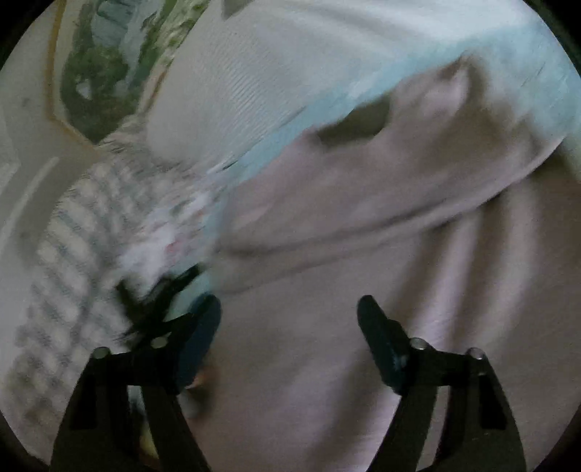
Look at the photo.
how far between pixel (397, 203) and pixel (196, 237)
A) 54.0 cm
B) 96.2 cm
A)

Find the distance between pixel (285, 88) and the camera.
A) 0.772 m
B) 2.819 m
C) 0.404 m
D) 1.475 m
C)

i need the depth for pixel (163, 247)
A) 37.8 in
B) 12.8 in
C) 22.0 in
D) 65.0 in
C)

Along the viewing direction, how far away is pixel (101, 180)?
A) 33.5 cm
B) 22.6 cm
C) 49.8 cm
C)

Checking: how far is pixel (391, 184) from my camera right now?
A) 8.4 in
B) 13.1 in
A)

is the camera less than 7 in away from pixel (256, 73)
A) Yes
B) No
B)

